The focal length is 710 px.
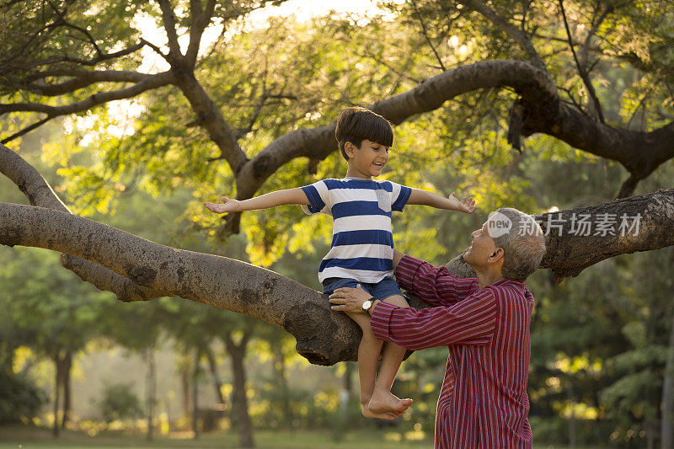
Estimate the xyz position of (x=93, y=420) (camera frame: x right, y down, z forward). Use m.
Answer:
(-10.25, 8.28, 30.11)

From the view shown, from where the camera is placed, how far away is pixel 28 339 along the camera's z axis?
27.2 metres

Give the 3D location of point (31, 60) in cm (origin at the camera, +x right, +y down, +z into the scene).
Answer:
(-275, -148, 642)

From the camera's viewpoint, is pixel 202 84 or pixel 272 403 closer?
pixel 202 84

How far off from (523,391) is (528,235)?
2.26ft

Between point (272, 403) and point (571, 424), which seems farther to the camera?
point (272, 403)

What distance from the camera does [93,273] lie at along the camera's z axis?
448 centimetres

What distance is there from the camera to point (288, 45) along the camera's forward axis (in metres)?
8.64

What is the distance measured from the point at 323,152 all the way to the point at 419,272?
3.11 meters

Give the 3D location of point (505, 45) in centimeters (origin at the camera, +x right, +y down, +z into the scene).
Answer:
(192, -203, 811)

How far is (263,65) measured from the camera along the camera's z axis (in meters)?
8.63

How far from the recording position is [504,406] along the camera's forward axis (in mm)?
3016

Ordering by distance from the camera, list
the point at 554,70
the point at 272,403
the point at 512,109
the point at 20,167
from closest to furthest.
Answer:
the point at 20,167 → the point at 512,109 → the point at 554,70 → the point at 272,403

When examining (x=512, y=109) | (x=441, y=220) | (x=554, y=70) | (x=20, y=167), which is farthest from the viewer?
(x=441, y=220)

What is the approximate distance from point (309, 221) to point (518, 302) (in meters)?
7.66

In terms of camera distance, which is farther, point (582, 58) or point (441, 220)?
point (441, 220)

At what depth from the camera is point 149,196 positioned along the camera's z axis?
24031 millimetres

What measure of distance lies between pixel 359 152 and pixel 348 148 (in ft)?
0.22

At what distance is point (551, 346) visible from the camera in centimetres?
2323

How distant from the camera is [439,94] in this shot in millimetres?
6316

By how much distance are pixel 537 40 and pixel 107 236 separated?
735cm

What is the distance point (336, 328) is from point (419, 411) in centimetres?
2271

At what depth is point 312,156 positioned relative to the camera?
6633 millimetres
